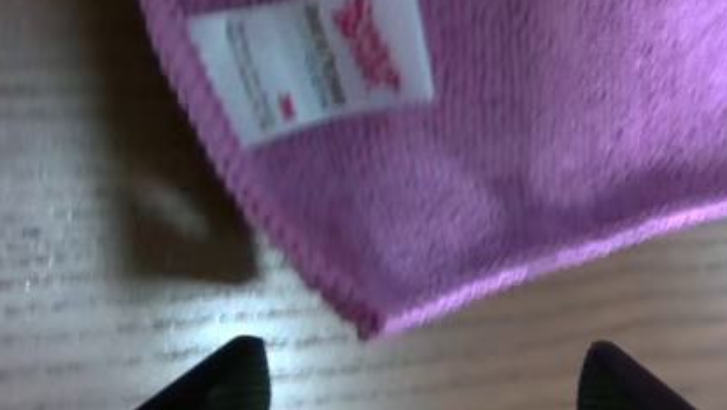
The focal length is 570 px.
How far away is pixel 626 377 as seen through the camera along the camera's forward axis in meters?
0.076

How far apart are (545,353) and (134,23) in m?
0.112

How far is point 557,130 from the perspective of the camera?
11.0 cm

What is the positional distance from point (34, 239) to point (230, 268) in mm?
32

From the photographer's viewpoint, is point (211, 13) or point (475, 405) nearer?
point (211, 13)

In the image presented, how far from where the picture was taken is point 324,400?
0.126 meters

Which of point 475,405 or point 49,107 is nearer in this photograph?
point 49,107

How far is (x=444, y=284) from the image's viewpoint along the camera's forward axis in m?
0.107

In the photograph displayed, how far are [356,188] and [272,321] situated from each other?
0.033 meters

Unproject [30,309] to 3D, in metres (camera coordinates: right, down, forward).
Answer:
(-0.057, 0.018, 0.104)

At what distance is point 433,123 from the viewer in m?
0.104

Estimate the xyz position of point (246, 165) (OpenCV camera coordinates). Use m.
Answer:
(-0.017, -0.006, 0.088)

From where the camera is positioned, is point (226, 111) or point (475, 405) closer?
point (226, 111)

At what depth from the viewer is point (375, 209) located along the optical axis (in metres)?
0.105

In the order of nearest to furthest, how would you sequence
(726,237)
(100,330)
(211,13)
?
(211,13)
(100,330)
(726,237)

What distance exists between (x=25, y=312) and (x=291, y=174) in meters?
0.052

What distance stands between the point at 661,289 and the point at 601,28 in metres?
0.071

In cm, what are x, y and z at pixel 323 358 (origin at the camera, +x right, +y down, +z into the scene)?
(-0.8, 3.2, 12.2)

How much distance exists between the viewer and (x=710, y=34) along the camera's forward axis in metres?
0.110

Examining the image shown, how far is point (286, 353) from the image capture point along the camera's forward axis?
11.9 cm

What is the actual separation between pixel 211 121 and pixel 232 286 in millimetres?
38

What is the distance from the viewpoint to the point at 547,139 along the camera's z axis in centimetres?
10.9

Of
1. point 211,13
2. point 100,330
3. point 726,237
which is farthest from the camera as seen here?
point 726,237
